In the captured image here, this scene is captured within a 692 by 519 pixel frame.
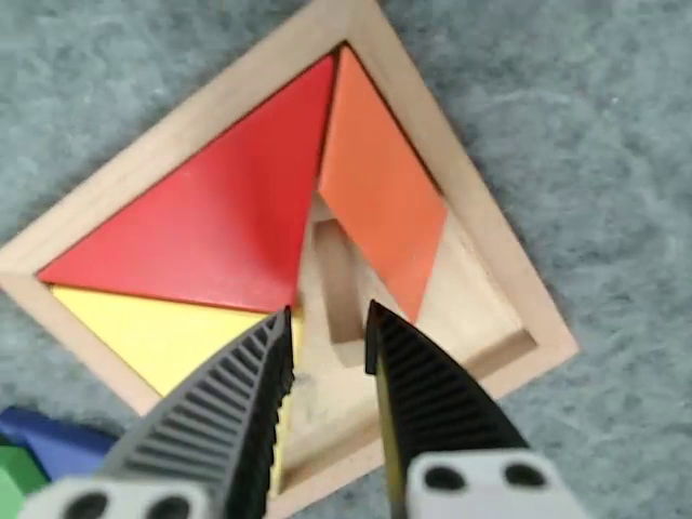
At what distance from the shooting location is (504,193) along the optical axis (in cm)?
14.6

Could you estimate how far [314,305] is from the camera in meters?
0.152

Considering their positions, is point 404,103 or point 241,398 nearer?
point 241,398

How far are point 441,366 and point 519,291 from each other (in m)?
0.061

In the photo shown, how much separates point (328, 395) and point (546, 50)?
0.122 meters

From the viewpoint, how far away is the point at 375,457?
0.169m

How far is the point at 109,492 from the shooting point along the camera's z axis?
7.2cm

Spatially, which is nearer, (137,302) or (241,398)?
(241,398)

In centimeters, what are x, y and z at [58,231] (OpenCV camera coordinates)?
(-7.6, -0.6, 13.6)

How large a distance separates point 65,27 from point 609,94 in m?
0.141

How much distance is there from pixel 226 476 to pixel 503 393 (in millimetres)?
116

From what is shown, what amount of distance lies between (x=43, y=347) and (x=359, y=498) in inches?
4.98

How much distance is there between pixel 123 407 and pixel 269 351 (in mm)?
86

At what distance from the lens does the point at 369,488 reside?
18.9cm

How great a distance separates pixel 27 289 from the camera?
0.476 feet

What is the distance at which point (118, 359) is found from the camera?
151 mm

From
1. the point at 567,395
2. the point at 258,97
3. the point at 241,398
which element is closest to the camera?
the point at 241,398

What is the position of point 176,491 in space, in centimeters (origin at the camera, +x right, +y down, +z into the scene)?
(-2.3, 3.4, 7.2)

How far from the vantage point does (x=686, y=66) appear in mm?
126

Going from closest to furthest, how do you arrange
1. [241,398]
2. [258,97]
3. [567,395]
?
[241,398] < [258,97] < [567,395]

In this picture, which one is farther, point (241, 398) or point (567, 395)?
point (567, 395)

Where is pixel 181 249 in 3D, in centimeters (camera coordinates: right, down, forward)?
(-4.3, -0.2, 13.9)

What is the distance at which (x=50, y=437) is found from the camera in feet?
0.526
